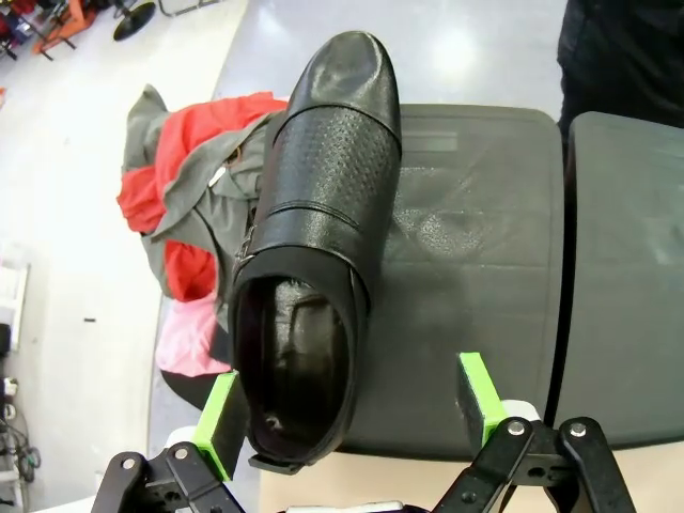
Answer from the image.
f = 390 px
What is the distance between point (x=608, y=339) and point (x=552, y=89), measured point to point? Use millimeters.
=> Estimated: 1433 millimeters.
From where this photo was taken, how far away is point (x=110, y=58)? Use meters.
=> It's roughly 1.943 meters from the lens.
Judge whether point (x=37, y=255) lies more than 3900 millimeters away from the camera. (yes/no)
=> No.
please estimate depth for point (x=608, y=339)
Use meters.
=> It's about 0.230 meters away.
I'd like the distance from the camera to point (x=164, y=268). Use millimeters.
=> 766 millimeters, roughly.
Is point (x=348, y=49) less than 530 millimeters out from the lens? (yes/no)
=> Yes.
